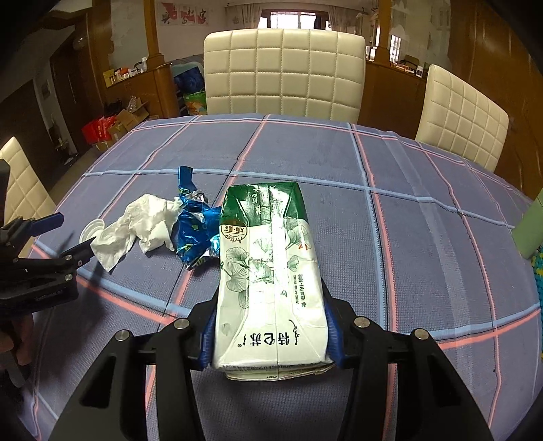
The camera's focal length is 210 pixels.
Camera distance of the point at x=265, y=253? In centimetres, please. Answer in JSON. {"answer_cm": 10.4}
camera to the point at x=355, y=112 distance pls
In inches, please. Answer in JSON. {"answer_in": 16.1}
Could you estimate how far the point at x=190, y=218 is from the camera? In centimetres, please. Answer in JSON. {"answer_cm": 15.3}
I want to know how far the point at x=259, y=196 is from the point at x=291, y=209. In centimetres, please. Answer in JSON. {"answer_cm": 2.1}
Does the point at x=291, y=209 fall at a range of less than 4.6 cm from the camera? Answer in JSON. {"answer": false}
